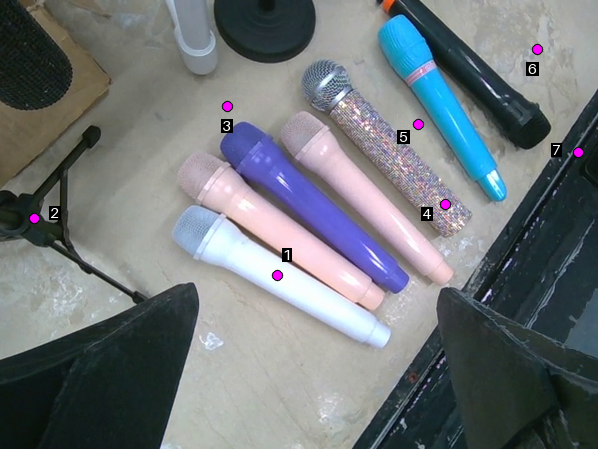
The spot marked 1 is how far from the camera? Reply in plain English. 38.4 cm.
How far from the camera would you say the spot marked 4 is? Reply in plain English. The spot marked 4 sits about 40.8 cm away.
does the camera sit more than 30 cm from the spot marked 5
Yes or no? yes
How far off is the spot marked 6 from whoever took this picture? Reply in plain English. Its depth is about 49.4 cm.
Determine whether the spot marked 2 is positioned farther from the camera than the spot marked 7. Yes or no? no
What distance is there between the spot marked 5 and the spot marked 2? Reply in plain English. Roughly 38.3 cm.
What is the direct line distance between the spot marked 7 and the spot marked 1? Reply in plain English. Around 41.5 cm, point to point.
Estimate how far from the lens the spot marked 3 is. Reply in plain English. About 43.6 cm from the camera.
